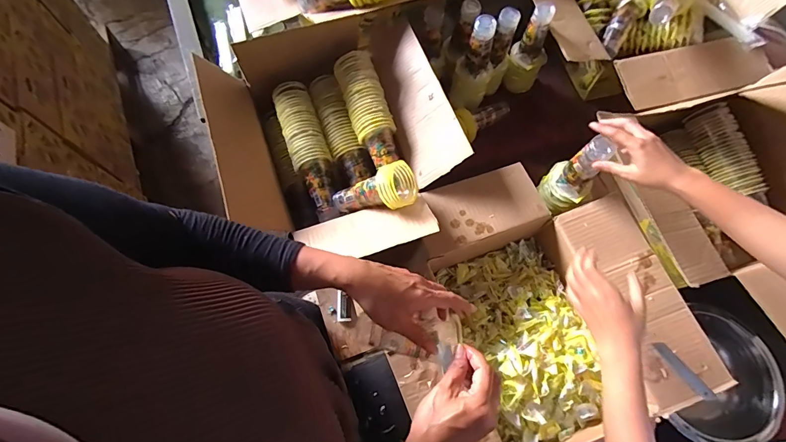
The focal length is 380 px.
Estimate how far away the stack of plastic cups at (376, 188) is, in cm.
65.7
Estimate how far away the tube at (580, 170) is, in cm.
67.4
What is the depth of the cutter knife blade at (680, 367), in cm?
58.1
